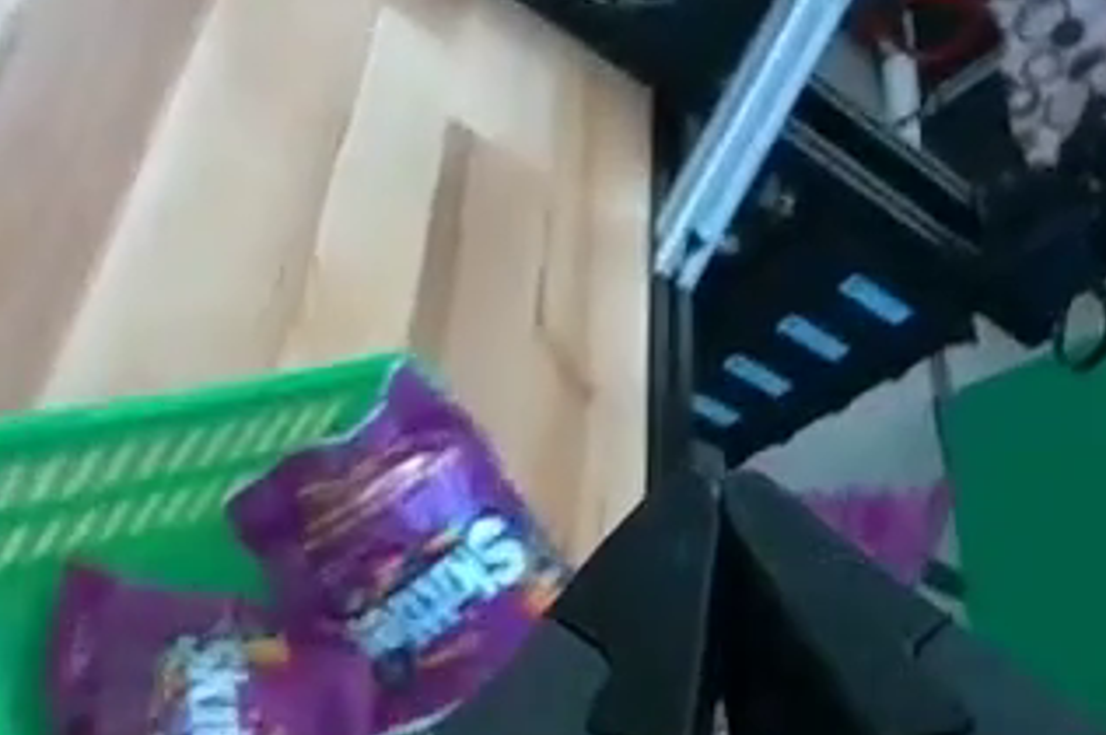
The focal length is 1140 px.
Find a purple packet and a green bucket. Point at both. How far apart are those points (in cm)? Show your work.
Purple packet: pixel (180, 677), depth ≈ 20.9 cm
Green bucket: pixel (57, 484), depth ≈ 21.2 cm
Offset in the image plane ≈ 4.3 cm
Depth offset = 21.2 - 20.9 = 0.3 cm
Distance = √(offset in the image plane² + depth offset²) = √(4.3² + 0.3²) = 4.3 cm
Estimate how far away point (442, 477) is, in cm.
24.1
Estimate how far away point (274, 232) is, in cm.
33.0
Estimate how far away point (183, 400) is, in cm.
22.0
